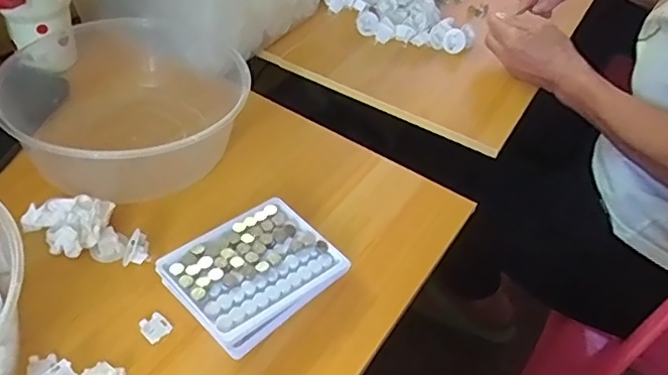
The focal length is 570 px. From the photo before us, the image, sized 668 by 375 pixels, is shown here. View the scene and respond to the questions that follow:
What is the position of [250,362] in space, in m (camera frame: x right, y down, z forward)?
(-0.063, 0.130, 0.425)

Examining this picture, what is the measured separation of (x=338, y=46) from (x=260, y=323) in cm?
49.3

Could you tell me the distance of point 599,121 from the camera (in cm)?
63.8

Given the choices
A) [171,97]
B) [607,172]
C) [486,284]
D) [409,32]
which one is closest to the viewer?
[171,97]

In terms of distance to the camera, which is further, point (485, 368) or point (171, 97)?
point (485, 368)

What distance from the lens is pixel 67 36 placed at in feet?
2.09

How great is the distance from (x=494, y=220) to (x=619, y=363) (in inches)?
9.18

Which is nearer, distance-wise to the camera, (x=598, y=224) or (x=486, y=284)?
(x=598, y=224)

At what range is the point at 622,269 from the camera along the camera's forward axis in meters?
0.71

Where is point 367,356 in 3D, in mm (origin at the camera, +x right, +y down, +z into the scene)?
(25, 131, 452)

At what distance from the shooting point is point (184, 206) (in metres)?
0.55

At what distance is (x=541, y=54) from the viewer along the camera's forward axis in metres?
0.71

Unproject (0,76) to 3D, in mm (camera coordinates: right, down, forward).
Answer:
(-318, -106, 510)

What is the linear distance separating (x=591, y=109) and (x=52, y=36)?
2.038ft

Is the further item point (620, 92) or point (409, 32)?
point (409, 32)

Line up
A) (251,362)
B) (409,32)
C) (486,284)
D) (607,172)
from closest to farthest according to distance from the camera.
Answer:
1. (251,362)
2. (607,172)
3. (409,32)
4. (486,284)

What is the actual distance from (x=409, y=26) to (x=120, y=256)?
51.0cm

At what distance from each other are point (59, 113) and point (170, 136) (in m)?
0.13

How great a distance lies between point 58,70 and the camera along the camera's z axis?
2.135 ft

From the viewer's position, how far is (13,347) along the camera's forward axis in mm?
384

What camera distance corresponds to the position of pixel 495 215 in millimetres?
780

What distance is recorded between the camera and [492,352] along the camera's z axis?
1100 millimetres

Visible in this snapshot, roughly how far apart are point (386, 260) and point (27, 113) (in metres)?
0.38
